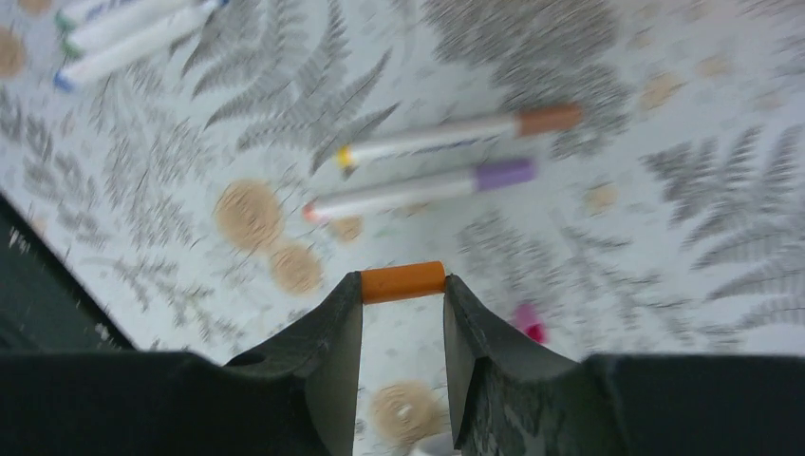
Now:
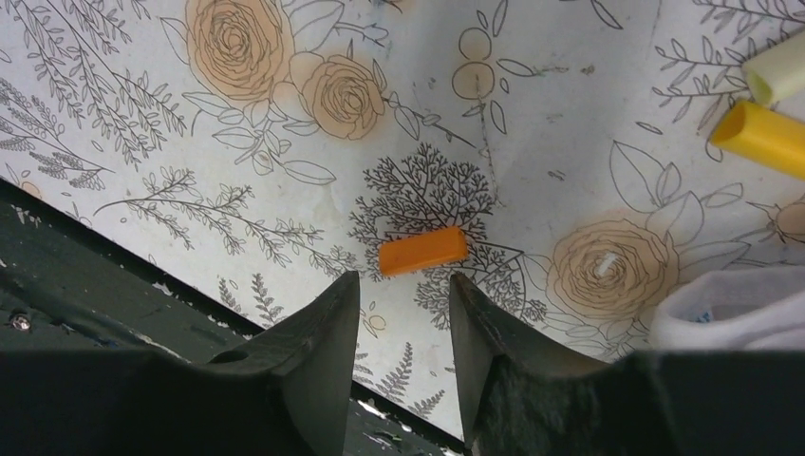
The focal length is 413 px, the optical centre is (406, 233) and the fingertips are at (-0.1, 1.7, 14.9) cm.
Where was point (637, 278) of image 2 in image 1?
[416, 422]
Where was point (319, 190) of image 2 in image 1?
[257, 310]
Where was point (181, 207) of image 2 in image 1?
[156, 284]
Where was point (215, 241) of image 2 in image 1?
[167, 314]
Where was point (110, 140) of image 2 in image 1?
[129, 226]
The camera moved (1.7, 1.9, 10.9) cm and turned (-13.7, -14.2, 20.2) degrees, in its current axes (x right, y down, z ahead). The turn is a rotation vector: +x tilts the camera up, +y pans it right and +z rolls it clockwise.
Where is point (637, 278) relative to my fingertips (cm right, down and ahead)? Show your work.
In image 1: (416, 422)
Lens distortion: small
Corrected for the turn = (416, 422) rotated by (13.7, 14.2, -20.2) degrees = (563, 288)
Shift in x = 563 - 637 = -74 px
Pixels from centre = 563 - 406 = 157 px
Depth = (focal length * move right - pixels from centre * move ahead) / shift = (413 * 1.7 - 157 * 10.9) / (-74) = (702.1 - 1711.3) / (-74) = -1009.2 / (-74) = 13.6 cm
Right of the camera = (x - centre x) * depth / focal length = (637 - 406) * 13.6 / 413 = 7.6 cm
Down from the camera = (y - centre y) * depth / focal length = (278 - 233) * 13.6 / 413 = 1.5 cm
From the fingertips = (right, down, depth) - fingertips = (7.6, 1.5, 13.6) - (-0.1, 1.7, 14.9) = (7.7, -0.2, -1.3) cm
Between the fingers? no
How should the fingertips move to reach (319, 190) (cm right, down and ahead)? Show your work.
In image 1: (257, 310)
Lens distortion: small
Corrected for the turn = (257, 310) rotated by (13.7, 14.2, -20.2) degrees = (382, 237)
Shift in x = 382 - 319 = 63 px
Pixels from centre = 382 - 406 = -24 px
Depth = (focal length * move right - pixels from centre * move ahead) / shift = (413 * 1.7 - (-24) * 10.9) / 63 = (702.1 - (-261.6)) / 63 = 963.7 / 63 = 15.3 cm
Right of the camera = (x - centre x) * depth / focal length = (319 - 406) * 15.3 / 413 = -3.2 cm
Down from the camera = (y - centre y) * depth / focal length = (190 - 233) * 15.3 / 413 = -1.6 cm
From the fingertips = (right, down, depth) - fingertips = (-3.2, -1.6, 15.3) - (-0.1, 1.7, 14.9) = (-3.1, -3.3, 0.4) cm
Between the fingers? no
